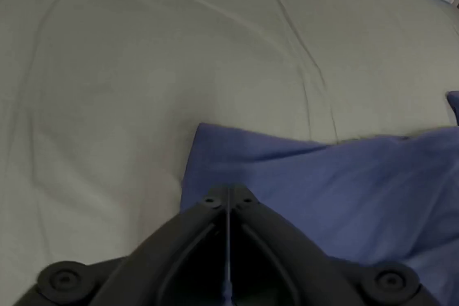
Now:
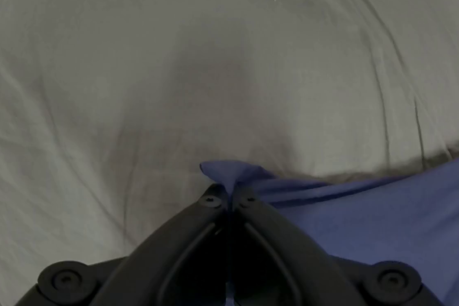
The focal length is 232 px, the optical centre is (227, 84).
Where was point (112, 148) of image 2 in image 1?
[156, 123]
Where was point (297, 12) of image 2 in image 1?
[262, 56]
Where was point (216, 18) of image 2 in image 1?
[215, 58]
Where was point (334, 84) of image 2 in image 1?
[281, 96]
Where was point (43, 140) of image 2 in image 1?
[107, 120]
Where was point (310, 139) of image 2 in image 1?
[266, 123]
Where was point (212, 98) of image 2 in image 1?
[213, 100]
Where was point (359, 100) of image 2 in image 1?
[297, 105]
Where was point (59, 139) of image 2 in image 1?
[120, 119]
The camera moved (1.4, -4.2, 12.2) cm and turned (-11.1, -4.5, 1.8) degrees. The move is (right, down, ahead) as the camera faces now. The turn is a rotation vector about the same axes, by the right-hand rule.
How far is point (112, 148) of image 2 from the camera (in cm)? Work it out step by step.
In image 1: (156, 123)
Lens distortion: too large to triangulate
Depth: about 12.8 cm
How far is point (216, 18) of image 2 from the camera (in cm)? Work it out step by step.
In image 1: (215, 58)
Lens distortion: small
With the camera's turn undone = (215, 58) rotated by (11.1, 4.5, -1.8) degrees = (232, 11)
Disparity in x = 232 - 216 = 16 px
Pixels from centre = 232 - 227 = 5 px
Depth = (focal length * move right - pixels from centre * move ahead) / disparity = (232 * 1.4 - 5 * 12.2) / 16 = (324.8 - 61) / 16 = 263.8 / 16 = 16.5 cm
